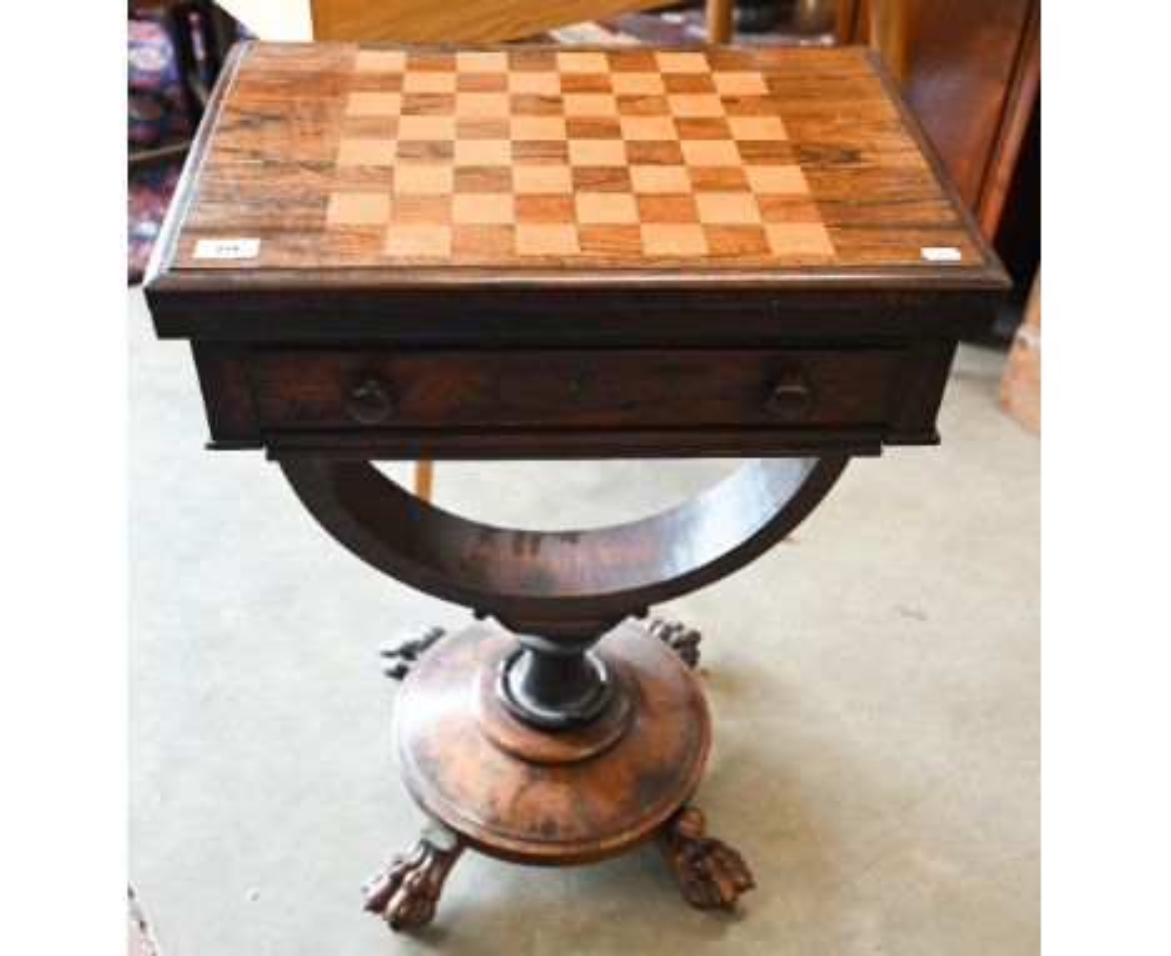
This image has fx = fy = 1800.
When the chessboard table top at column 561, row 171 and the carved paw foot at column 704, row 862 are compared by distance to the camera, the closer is the chessboard table top.
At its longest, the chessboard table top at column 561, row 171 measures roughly 0.55 metres.
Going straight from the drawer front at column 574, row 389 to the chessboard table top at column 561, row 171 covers 0.16 metres.
